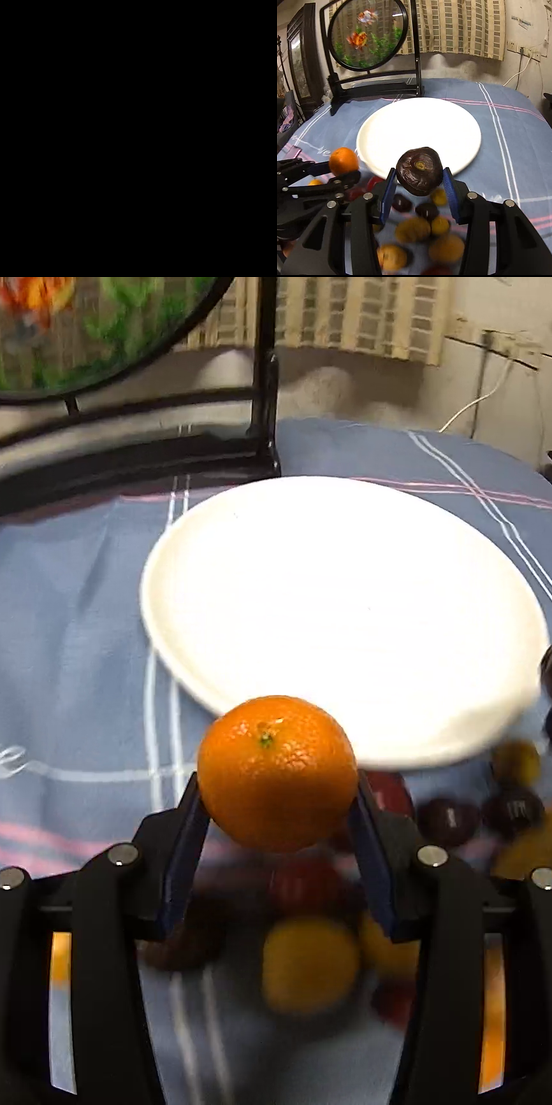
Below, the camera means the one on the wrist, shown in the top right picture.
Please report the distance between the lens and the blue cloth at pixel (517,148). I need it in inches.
about 8.4 in

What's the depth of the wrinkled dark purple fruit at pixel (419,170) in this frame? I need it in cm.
about 10.8 cm

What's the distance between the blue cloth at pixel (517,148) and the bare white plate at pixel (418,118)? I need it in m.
about 0.249 m

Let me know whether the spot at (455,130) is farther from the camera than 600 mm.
no

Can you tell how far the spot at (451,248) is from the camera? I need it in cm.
about 10.4 cm

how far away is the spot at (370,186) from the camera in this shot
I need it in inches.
about 6.9 in

